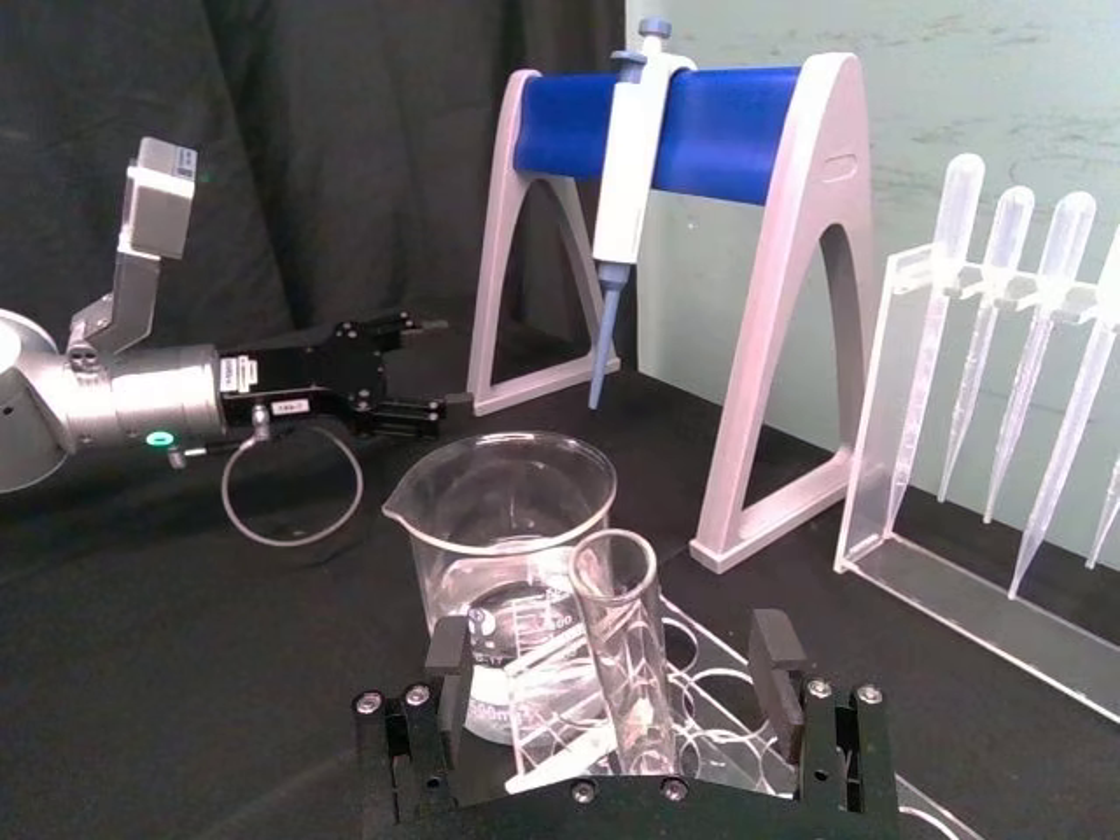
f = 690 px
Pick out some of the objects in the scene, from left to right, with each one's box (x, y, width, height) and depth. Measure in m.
1. glass beaker: [383, 432, 233, 312], 0.349 m
2. blue pipette stand: [467, 54, 413, 518], 0.336 m
3. blue and white pipette: [590, 18, 106, 392], 0.396 m
4. clear test tube rack: [835, 245, 285, 478], 0.340 m
5. clear plastic pipette: [887, 154, 98, 374], 0.299 m
6. clear plastic pipette: [938, 186, 96, 316], 0.286 m
7. clear plastic pipette: [984, 192, 112, 331], 0.277 m

